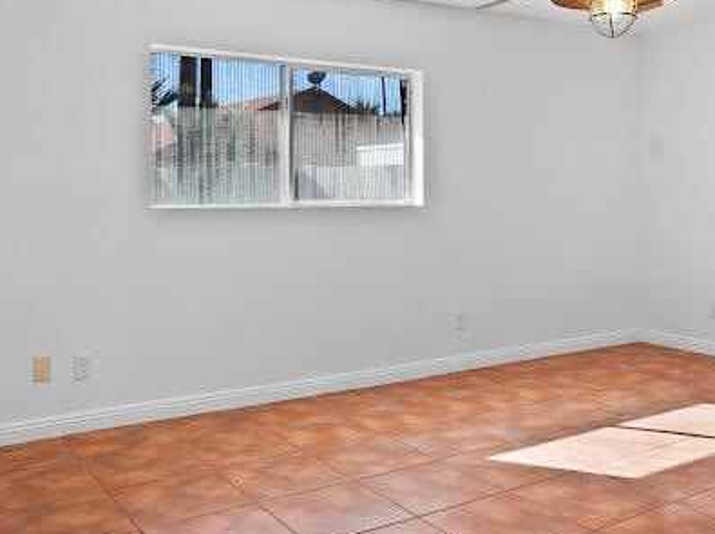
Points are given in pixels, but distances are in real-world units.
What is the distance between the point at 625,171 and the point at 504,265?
1.41 meters

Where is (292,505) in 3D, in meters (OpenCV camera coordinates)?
(-0.24, 0.89, 3.00)

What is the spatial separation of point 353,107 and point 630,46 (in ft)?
8.24

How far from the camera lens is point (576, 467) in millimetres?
3317

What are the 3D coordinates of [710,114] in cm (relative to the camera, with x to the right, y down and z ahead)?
(254, -109, 533)

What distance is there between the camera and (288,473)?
335cm

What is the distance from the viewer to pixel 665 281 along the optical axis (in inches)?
227

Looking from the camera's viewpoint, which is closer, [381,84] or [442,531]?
[442,531]

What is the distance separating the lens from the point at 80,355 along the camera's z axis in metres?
3.93

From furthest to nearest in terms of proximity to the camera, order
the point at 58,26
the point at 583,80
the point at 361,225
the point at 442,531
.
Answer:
the point at 583,80 > the point at 361,225 > the point at 58,26 > the point at 442,531

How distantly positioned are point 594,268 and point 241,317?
278cm

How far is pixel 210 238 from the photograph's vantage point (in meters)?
4.24

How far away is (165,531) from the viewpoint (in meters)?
2.82

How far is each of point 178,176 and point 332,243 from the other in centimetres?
96

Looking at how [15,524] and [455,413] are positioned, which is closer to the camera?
[15,524]

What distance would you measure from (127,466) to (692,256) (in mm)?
4114

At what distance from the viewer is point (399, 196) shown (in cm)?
491

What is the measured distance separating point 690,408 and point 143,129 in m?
3.26

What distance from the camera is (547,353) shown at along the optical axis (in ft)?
18.0

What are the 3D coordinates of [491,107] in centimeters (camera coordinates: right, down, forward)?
(90, -108, 512)

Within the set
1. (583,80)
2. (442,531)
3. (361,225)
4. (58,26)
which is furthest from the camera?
(583,80)

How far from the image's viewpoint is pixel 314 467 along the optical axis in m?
3.41
